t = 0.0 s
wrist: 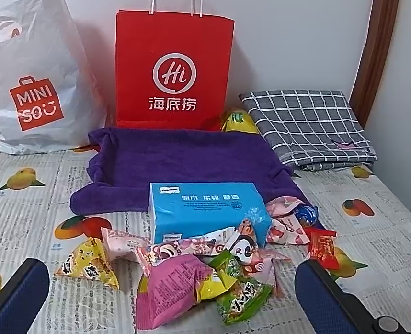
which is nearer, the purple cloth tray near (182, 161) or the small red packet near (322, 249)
The small red packet.

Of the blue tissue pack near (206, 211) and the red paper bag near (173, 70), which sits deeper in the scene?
The red paper bag.

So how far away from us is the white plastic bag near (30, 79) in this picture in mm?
439 mm.

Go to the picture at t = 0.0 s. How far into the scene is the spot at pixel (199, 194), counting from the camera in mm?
392 mm.

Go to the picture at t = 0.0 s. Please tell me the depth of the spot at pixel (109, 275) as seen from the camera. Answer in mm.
299 mm.

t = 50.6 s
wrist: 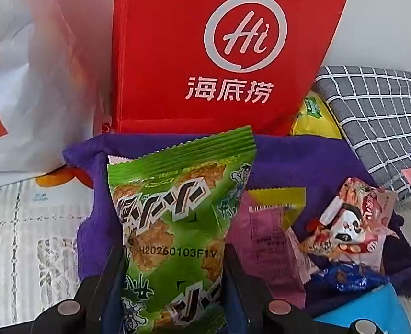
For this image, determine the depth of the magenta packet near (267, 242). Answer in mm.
209 mm.

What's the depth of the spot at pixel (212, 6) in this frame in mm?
222 mm.

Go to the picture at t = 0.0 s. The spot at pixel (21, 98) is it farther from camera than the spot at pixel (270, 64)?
Nope.

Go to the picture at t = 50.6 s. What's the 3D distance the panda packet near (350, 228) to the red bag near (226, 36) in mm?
201 mm.

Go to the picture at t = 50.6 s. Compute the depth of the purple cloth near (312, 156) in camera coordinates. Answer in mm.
373 mm.

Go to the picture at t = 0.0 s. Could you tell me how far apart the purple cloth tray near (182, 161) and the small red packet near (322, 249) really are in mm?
304 mm.

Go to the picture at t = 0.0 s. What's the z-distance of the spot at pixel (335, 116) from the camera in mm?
744 mm.

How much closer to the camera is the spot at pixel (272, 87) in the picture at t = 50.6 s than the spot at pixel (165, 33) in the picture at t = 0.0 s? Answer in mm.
192 mm.

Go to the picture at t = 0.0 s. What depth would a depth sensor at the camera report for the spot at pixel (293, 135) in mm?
651 mm.

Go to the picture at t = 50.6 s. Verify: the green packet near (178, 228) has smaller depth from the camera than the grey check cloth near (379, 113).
Yep.

